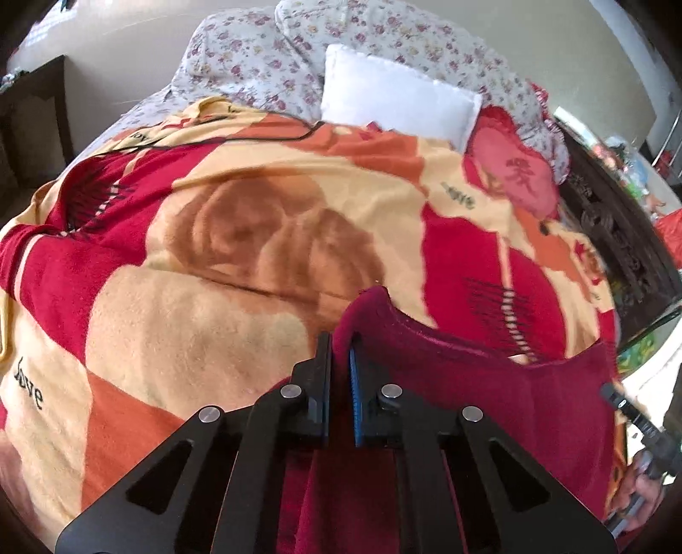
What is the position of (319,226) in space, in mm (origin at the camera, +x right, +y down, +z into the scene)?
(-15, -42, 211)

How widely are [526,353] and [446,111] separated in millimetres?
544

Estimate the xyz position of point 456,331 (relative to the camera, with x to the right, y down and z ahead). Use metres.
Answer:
(0.115, 0.052, 0.234)

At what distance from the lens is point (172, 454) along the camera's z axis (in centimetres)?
4.7

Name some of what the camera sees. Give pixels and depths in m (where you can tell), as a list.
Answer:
- white pillow (396,98): 0.463 m
- heart-shaped red cushion (511,174): 0.558 m
- dark red fleece garment (489,396)
- floral quilt (264,56)

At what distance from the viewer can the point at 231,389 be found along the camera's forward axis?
0.12 metres

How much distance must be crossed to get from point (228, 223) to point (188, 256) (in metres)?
0.04

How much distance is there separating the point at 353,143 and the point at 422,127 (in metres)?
0.31

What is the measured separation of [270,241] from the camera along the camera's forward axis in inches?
7.60

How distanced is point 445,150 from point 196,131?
0.36 m

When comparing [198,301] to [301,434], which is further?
[198,301]

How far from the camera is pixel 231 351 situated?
12.9 centimetres

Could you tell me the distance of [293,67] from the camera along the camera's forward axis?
1.549 feet

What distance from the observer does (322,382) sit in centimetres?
8.1

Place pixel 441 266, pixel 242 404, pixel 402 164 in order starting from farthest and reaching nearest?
1. pixel 402 164
2. pixel 441 266
3. pixel 242 404

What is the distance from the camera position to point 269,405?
0.07 m

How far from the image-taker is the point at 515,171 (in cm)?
55.9

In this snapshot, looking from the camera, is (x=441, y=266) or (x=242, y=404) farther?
(x=441, y=266)
